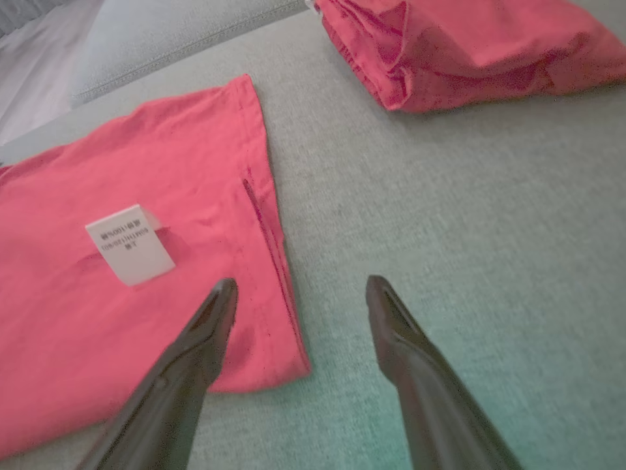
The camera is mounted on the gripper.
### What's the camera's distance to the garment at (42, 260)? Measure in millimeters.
184 millimeters

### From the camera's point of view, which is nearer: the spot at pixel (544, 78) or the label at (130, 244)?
The label at (130, 244)

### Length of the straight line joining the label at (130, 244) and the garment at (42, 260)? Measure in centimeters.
9.1 centimeters

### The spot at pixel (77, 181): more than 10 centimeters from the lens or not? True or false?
True

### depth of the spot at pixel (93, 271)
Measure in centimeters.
16.7 centimeters

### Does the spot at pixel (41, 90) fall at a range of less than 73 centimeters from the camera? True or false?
False

